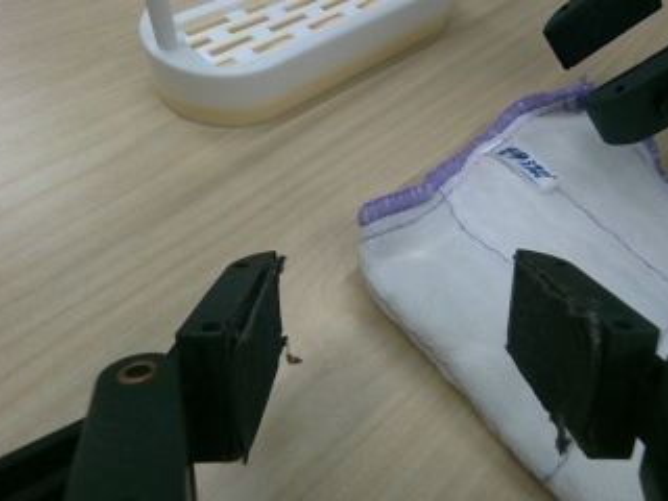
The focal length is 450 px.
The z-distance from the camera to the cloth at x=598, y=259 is 15.7 centimetres.
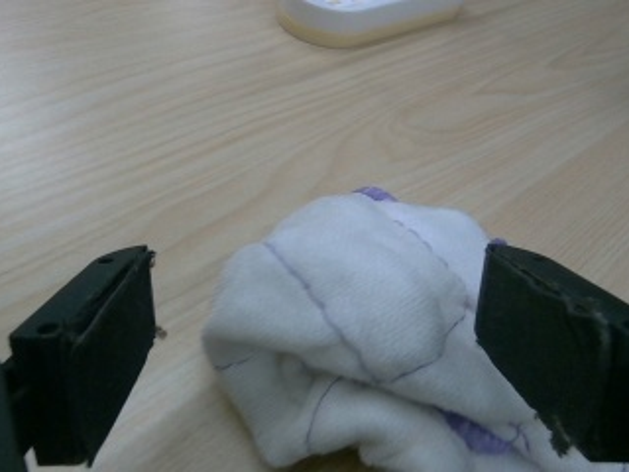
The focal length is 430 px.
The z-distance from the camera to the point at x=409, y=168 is 22.4 centimetres.
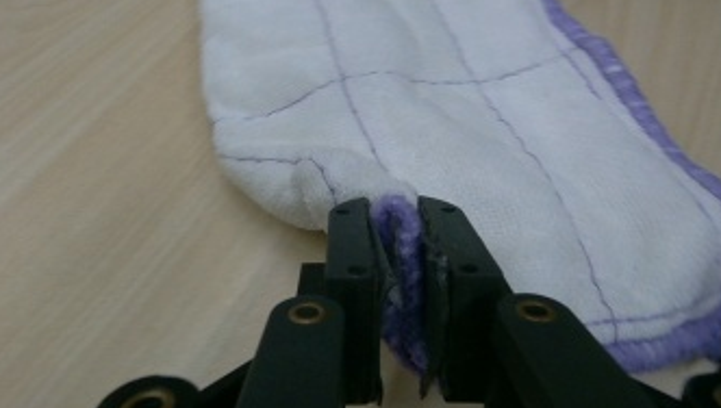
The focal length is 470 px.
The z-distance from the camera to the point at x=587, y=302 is 9.9 centimetres.
